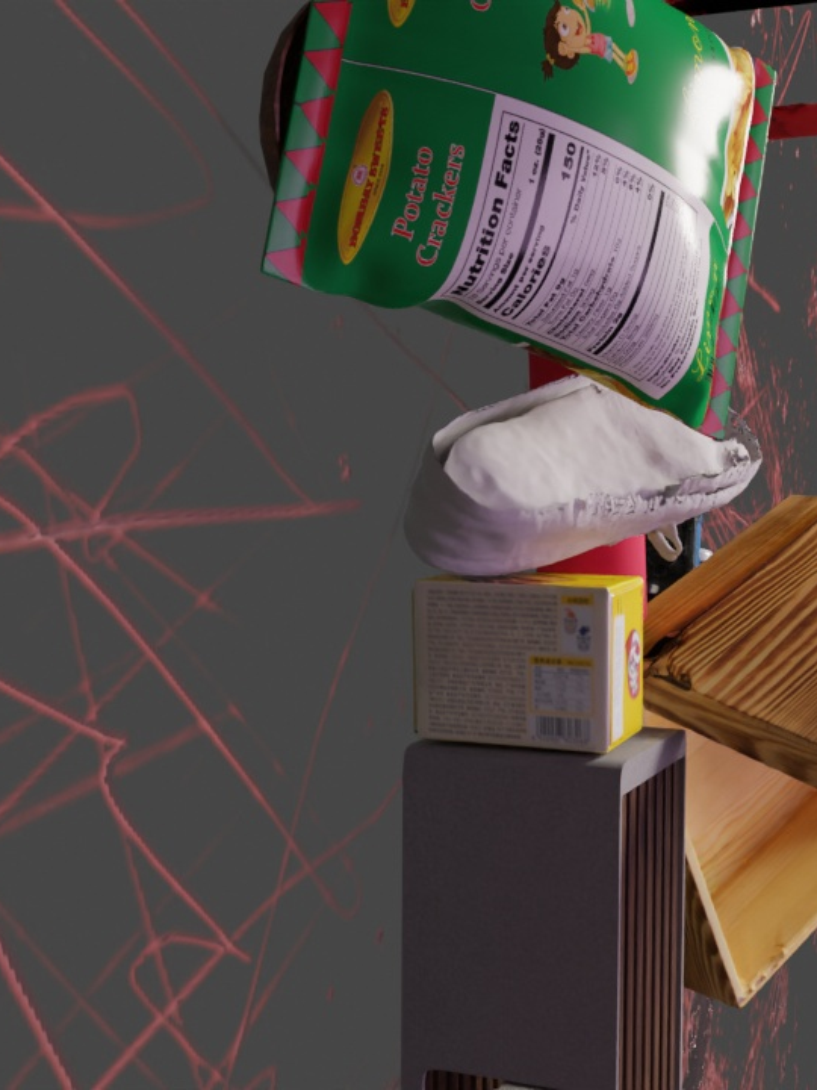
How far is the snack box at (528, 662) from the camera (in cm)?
70.6
